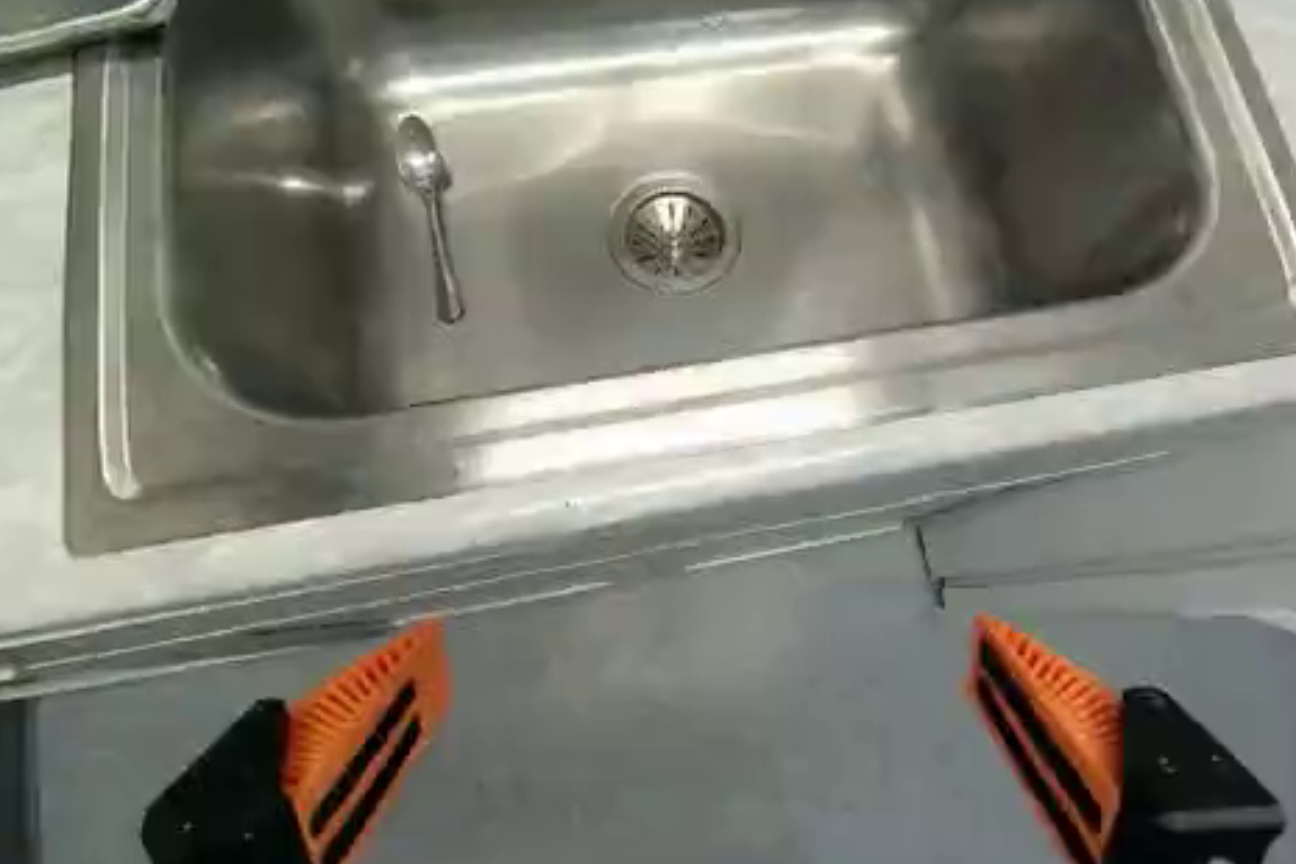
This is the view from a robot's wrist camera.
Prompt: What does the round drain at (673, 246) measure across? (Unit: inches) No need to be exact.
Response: The round drain at (673, 246): about 4 inches.

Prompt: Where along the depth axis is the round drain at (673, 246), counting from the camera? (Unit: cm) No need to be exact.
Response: Around 56 centimeters.

